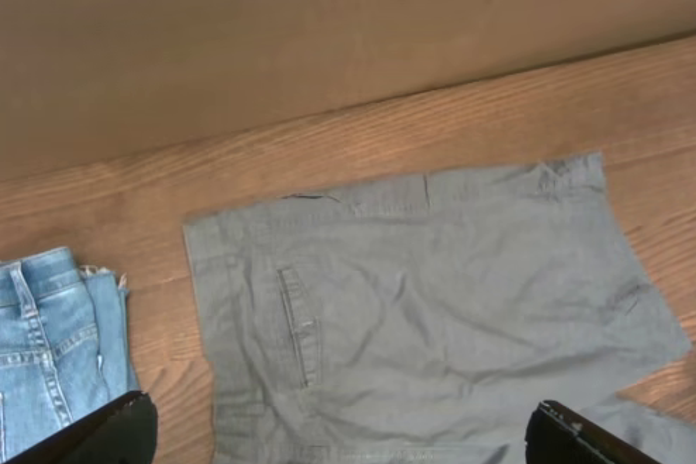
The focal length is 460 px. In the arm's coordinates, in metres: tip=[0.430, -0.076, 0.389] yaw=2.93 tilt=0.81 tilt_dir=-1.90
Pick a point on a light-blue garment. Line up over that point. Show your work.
Light-blue garment: pixel (13, 361)
Spot straight below the gripper: (296, 419)
Error right in the picture ≈ -0.254 m
Error up in the picture ≈ 0.045 m
Picture right, in the arm's axes = (cos(yaw), sin(yaw)) = (cos(2.93), sin(2.93)) = (-0.978, 0.210)
Picture up, in the arm's axes = (-sin(yaw), cos(yaw)) = (-0.210, -0.978)
Move = error right * picture right + error up * picture up = -0.254 * (-0.978, 0.210) + 0.045 * (-0.210, -0.978) = (0.239, -0.097) m
Goal = tip + move = (0.430, -0.076) + (0.239, -0.097) = (0.669, -0.173) m
Distance to move = sqrt(0.239^2 + (-0.097)^2) = 0.258 m
Lined up before moving (within 0.02 m)? 0.258 >= 0.02, so no
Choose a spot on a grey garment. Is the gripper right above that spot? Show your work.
Grey garment: pixel (423, 301)
Spot straight below the gripper: (296, 419)
Error right in the picture ≈ 0.138 m
Error up in the picture ≈ 0.128 m
Picture right, in the arm's axes = (cos(yaw), sin(yaw)) = (cos(2.93), sin(2.93)) = (-0.978, 0.210)
Picture up, in the arm's axes = (-sin(yaw), cos(yaw)) = (-0.210, -0.978)
Move = error right * picture right + error up * picture up = 0.138 * (-0.978, 0.210) + 0.128 * (-0.210, -0.978) = (-0.162, -0.096) m
Goal = tip + move = (0.430, -0.076) + (-0.162, -0.096) = (0.268, -0.172) m
Distance to move = sqrt((-0.162)^2 + (-0.096)^2) = 0.188 m
Lined up (within 0.02 m)? 0.188 >= 0.02, so no
